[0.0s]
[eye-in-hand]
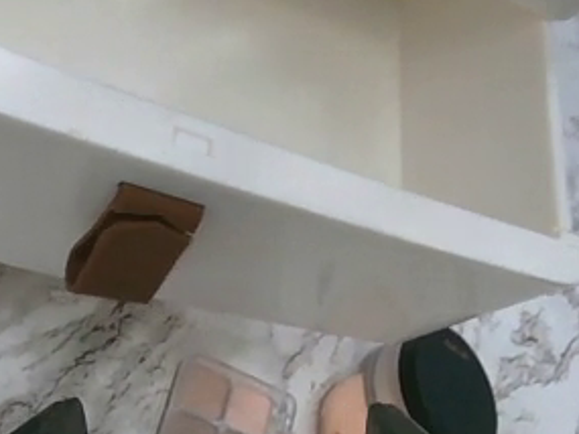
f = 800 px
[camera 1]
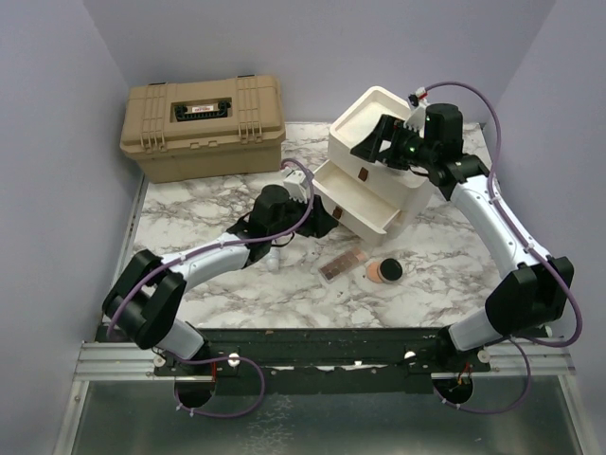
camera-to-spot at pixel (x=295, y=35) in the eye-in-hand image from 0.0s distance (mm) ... 290
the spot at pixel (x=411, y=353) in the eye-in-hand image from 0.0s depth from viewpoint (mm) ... 340
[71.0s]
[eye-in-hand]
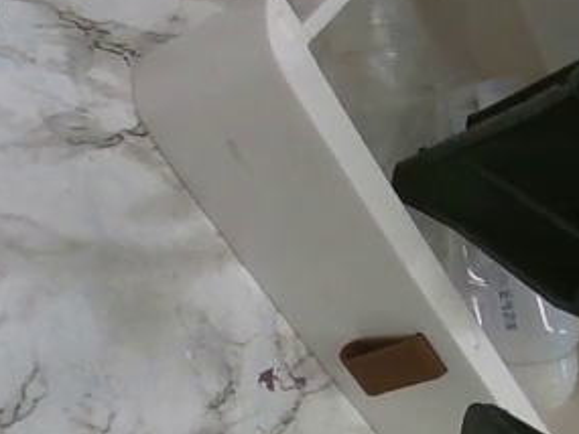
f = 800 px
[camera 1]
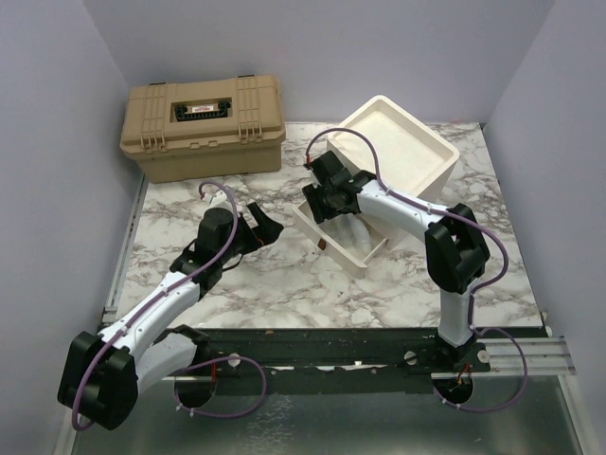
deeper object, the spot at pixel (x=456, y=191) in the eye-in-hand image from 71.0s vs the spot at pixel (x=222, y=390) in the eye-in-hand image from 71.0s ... spot at pixel (x=222, y=390) in the eye-in-hand image from 71.0s
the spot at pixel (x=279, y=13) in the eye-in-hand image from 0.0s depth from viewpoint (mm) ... 289
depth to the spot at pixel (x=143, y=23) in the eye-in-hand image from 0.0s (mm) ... 255
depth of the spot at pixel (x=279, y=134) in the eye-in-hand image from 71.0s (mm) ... 254
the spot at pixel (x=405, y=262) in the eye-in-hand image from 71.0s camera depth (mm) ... 260
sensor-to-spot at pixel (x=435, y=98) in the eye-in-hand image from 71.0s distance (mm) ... 405
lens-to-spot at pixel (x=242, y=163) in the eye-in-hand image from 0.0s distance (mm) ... 174
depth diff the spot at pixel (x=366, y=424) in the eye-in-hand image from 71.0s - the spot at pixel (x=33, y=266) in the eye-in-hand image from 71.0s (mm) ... 90
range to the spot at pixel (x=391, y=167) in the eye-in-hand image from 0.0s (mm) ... 294
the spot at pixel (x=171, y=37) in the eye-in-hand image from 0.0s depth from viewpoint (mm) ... 260
